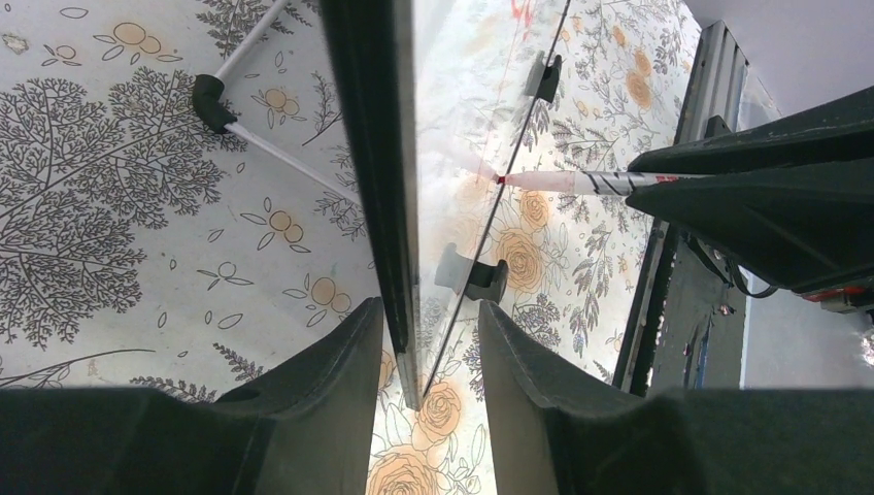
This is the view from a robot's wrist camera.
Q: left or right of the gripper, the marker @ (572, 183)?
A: right
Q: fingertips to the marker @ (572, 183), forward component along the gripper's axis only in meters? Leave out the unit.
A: 0.059
